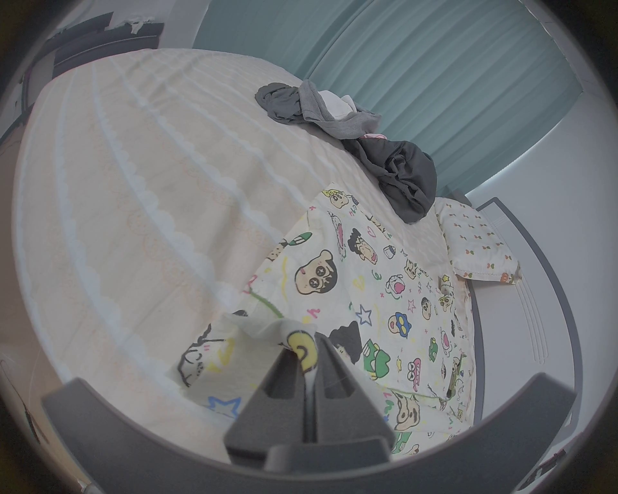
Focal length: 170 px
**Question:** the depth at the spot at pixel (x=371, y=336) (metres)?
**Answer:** approximately 0.173 m

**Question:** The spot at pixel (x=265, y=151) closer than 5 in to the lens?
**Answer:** no

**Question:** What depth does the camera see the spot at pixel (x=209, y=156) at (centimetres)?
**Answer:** approximately 17.1 cm

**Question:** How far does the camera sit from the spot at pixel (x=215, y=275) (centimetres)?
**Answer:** approximately 12.3 cm

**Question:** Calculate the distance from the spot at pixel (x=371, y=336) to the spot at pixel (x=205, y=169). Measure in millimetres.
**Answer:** approximately 270 mm

